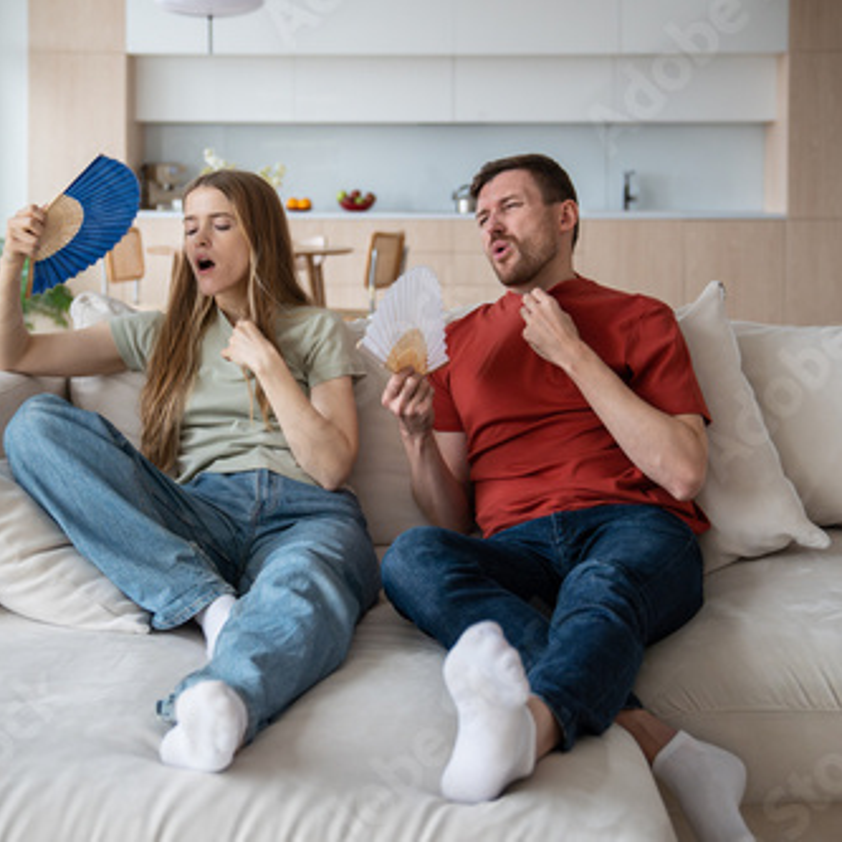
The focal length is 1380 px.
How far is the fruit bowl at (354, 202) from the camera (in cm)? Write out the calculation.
Edges: (337, 200), (376, 200)
Actual size ≈ 23.5 cm
Size in pixels = 376 - 337 = 39 px
Depth = focal length · actual size / size in pixels = 1380 · 23.5 / 39 = 831.5 cm
